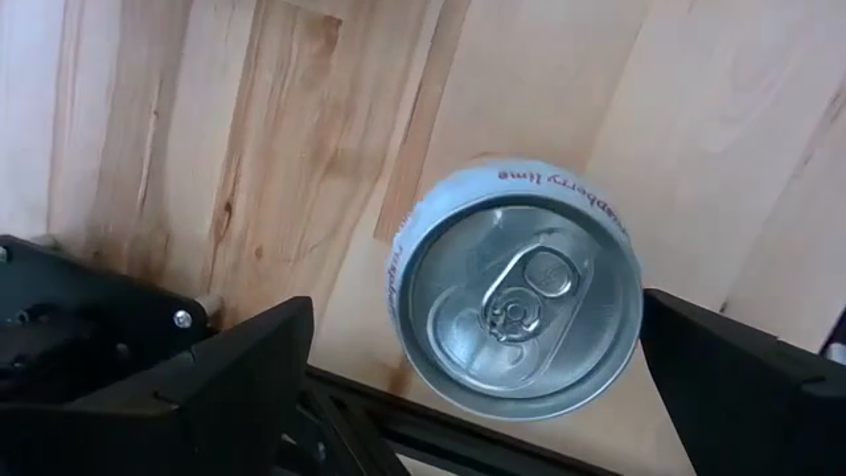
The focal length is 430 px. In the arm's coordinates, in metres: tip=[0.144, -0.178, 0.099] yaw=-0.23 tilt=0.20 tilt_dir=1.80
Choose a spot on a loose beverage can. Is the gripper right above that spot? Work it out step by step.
Loose beverage can: at (521, 307)
Spot straight below the gripper: (465, 316)
Offset right in the image ≈ 0.012 m
Offset up in the image ≈ 0.006 m
Image right, in the arm's axes = (cos(yaw), sin(yaw)) = (cos(-0.23), sin(-0.23)) = (0.974, -0.228)
Image up, in the arm's axes = (-sin(yaw), cos(yaw)) = (0.228, 0.974)
Move = offset right * image right + offset up * image up = 0.012 * (0.974, -0.228) + 0.006 * (0.228, 0.974) = (0.013, 0.003) m
Goal = tip + move = (0.144, -0.178) + (0.013, 0.003) = (0.157, -0.175) m
Length of the move = sqrt(0.013^2 + 0.003^2) = 0.013 m
Lined up (within 0.02 m)? 0.013 < 0.02, so yes
